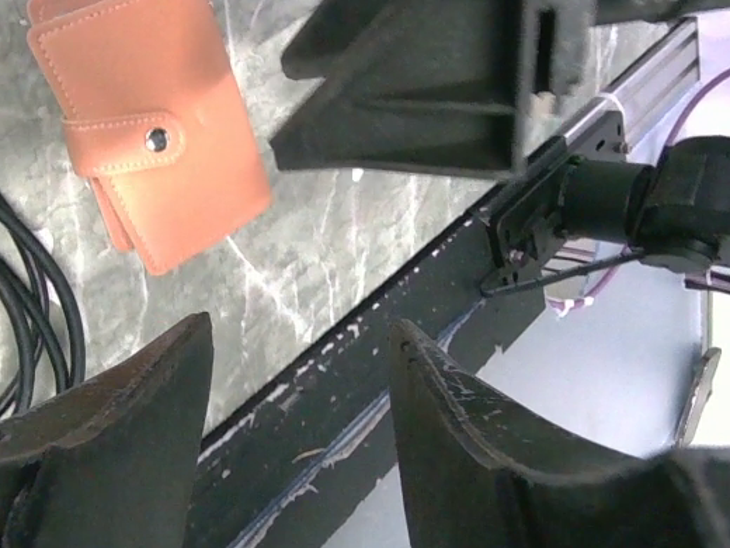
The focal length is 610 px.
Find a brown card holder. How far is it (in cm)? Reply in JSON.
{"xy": [125, 41], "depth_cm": 22.6}
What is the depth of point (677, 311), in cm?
74.1
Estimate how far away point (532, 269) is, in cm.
47.3
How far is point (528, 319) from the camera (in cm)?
49.9
